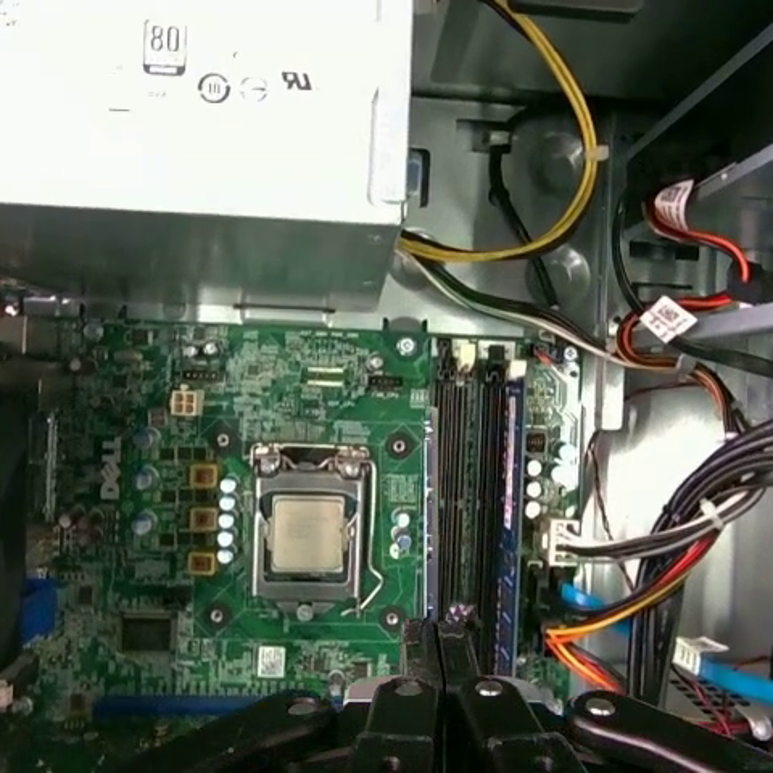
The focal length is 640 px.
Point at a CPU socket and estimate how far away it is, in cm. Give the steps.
Position in the image: (314, 490)
Edge pixels: (313, 445), (313, 607)
Apparent size = 607 − 445 = 162 px
Real size ≈ 6.9 cm
Distance = focal length × real size ÷ apparent size = 640 × 6.9 ÷ 162 = 27.3 cm
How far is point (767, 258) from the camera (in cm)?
29.1
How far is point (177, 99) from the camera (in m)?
0.13
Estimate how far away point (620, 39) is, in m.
0.23
